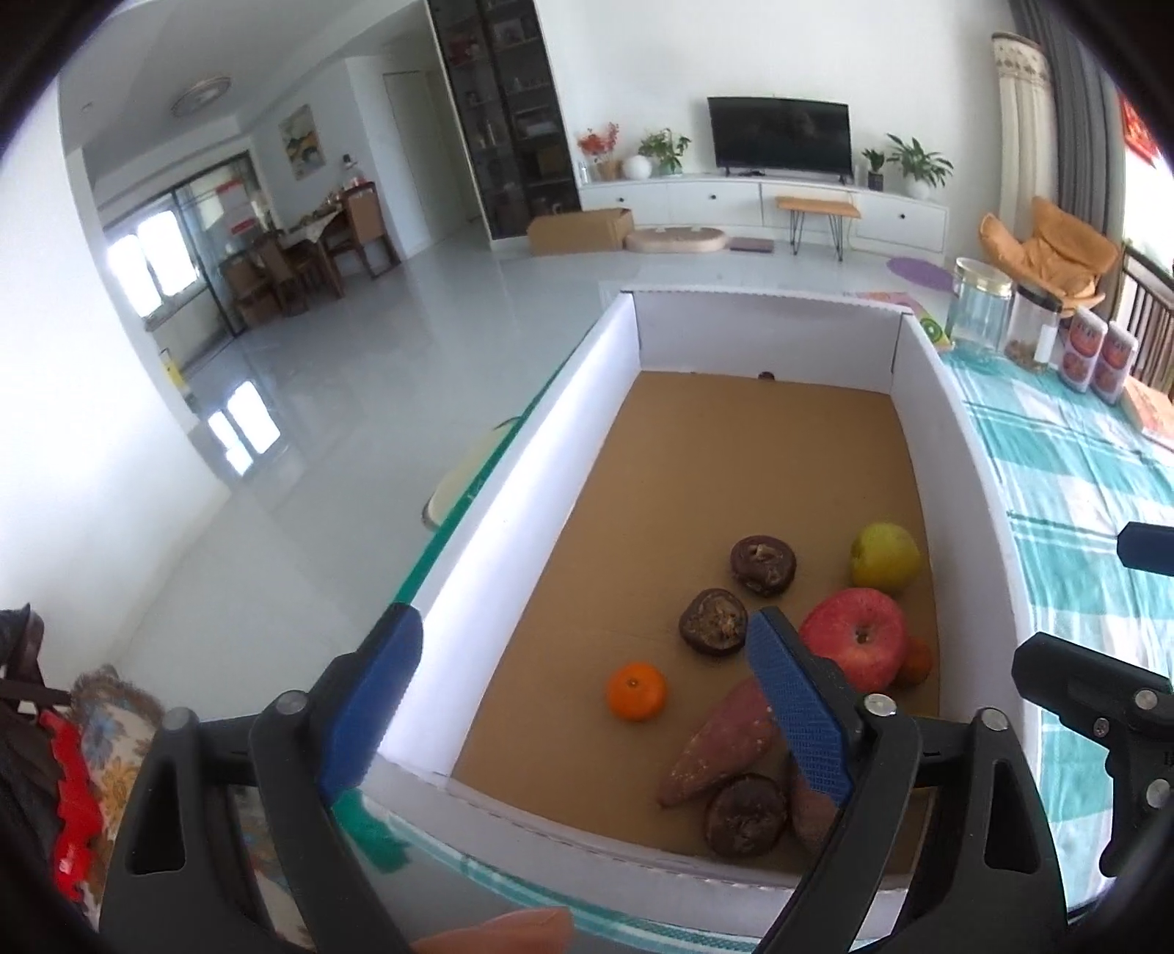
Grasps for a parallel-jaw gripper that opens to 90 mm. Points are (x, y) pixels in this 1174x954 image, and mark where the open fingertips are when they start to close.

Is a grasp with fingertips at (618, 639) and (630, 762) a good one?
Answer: Yes

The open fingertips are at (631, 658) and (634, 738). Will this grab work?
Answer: Yes

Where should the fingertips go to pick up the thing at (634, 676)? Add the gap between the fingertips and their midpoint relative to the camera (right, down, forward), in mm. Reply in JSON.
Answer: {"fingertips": [[591, 706], [684, 685]], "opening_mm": 56, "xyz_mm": [33, 122, 243]}

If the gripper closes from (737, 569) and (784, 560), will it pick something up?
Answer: No

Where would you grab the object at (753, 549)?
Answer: [[721, 546], [805, 591]]

